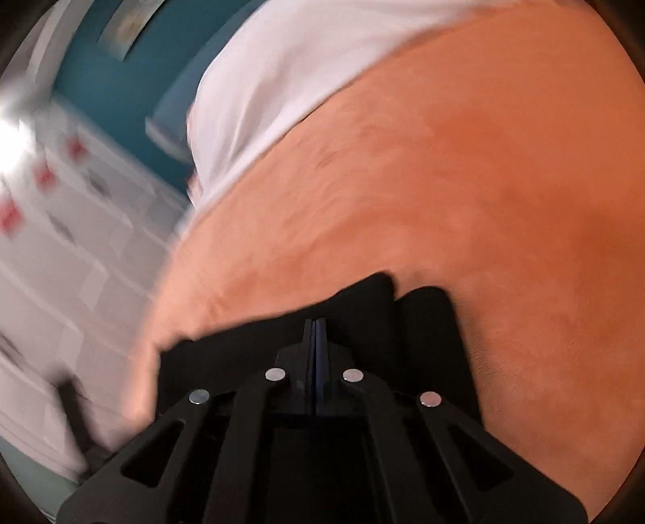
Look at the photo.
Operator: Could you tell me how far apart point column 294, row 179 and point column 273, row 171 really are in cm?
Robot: 10.6 centimetres
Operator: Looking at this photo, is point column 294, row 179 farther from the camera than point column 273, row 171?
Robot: no
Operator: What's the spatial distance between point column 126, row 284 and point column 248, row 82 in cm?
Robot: 129.6 centimetres
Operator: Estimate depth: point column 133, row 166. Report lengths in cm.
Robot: 148.3 centimetres
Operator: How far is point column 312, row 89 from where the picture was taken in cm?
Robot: 48.5 centimetres
